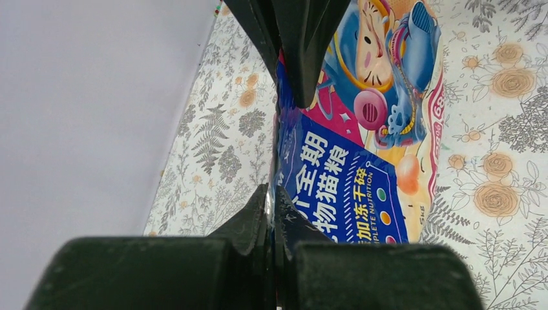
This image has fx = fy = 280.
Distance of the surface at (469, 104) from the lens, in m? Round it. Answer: 0.35
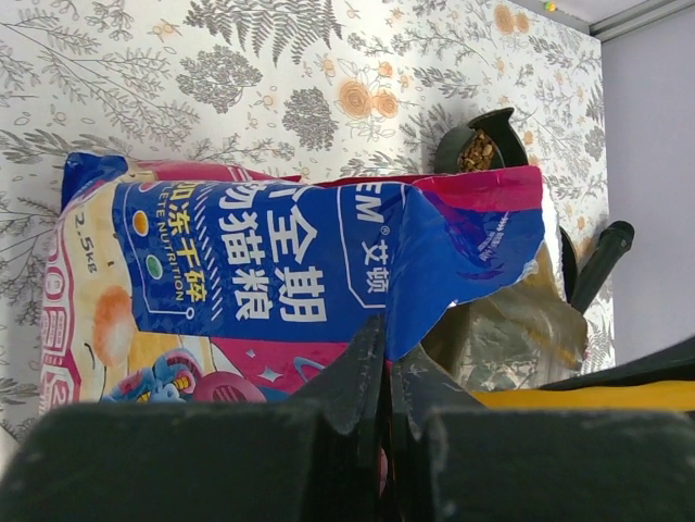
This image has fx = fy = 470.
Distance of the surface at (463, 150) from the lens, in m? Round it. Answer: 0.49
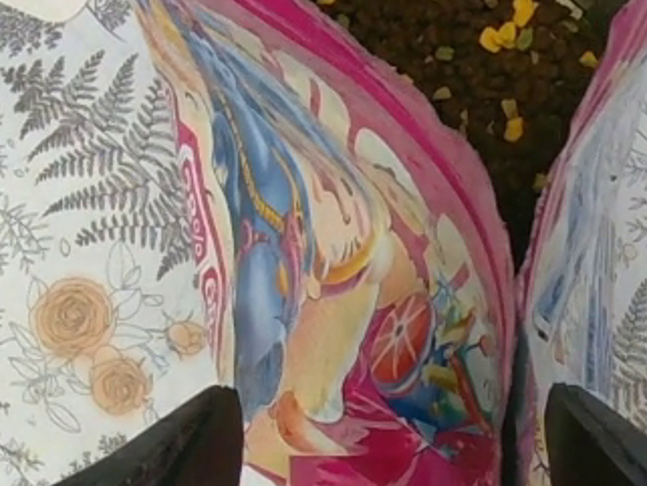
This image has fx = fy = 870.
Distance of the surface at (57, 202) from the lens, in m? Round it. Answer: 0.45
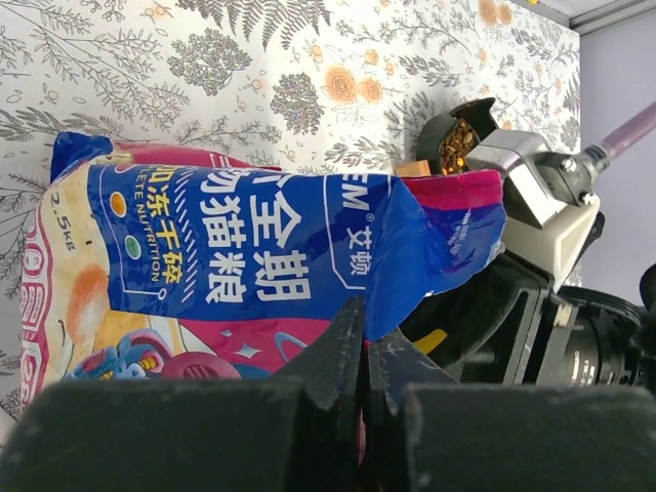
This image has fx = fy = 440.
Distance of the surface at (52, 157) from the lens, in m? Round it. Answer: 0.34
